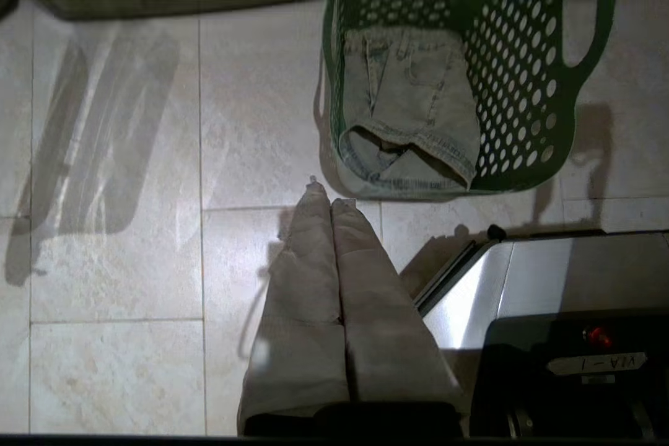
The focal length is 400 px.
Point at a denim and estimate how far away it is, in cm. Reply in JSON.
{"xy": [408, 140], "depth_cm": 57.4}
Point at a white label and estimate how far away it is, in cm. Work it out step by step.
Position in the image: (626, 361)
Edge pixels: (547, 367), (646, 360)
Size in pixels = sqrt((646 - 547)**2 + (367 - 360)**2) = 99 px
Actual size ~ 11.2 cm
Depth = focal length * actual size / size in pixels = 400 * 11.2 / 99 = 45.3 cm
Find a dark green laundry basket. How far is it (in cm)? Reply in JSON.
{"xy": [524, 82], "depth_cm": 49.7}
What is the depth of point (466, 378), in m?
0.463
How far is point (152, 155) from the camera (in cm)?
72.7
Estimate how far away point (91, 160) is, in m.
0.731
